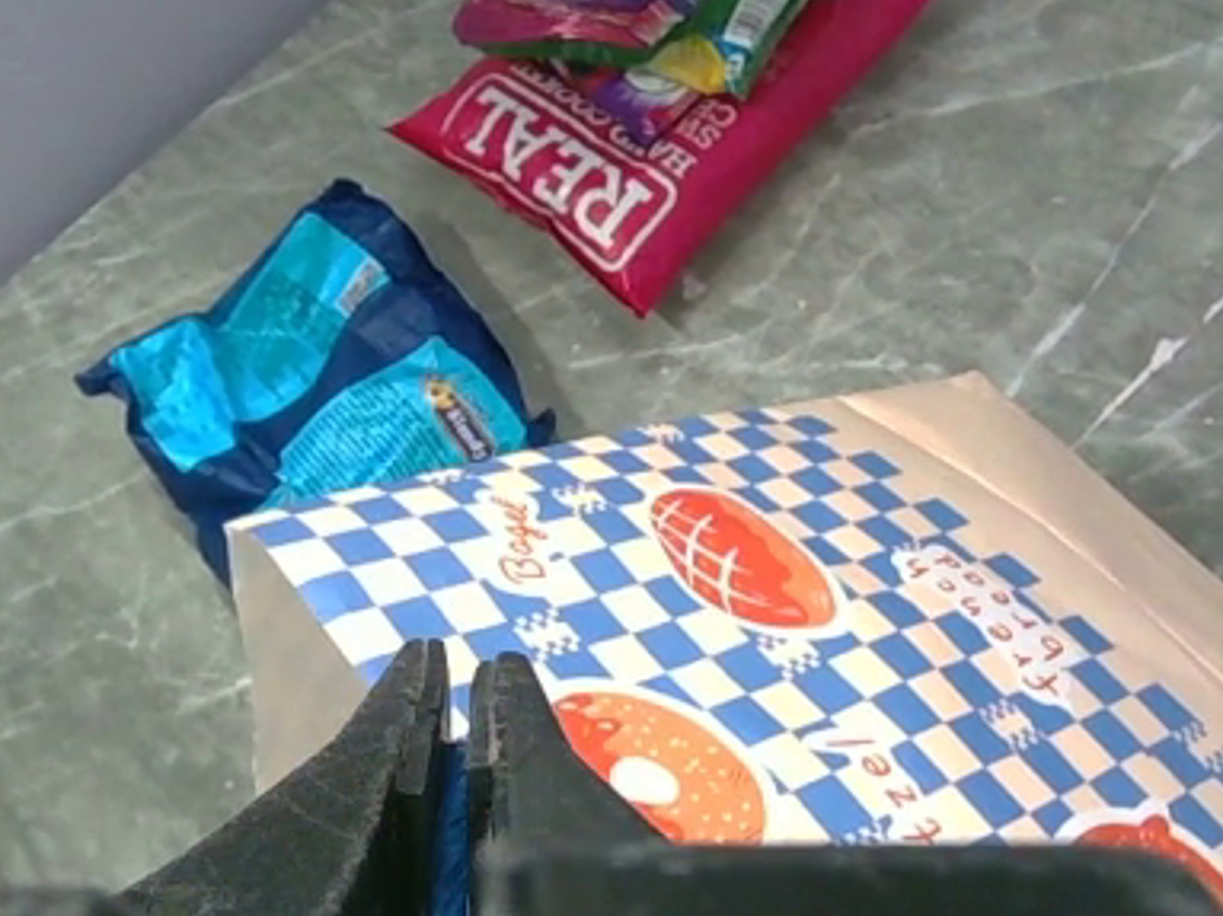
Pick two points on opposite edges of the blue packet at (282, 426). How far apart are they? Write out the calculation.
Physical span ≈ 16.5 cm
Edge pixels: (177, 504), (461, 296)
Apparent span = √((461 − 177)² + (504 − 296)²) = 352 px
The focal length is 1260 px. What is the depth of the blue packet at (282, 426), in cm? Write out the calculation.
Depth = focal length × physical span / apparent span = 1260 × 16.5 / 352 = 59.1 cm
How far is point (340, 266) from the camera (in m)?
0.615
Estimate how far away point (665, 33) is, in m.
0.549
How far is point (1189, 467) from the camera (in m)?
0.499
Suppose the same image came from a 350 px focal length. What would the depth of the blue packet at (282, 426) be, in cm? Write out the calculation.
Depth = focal length × physical span / apparent span = 350 × 16.5 / 352 = 16.4 cm
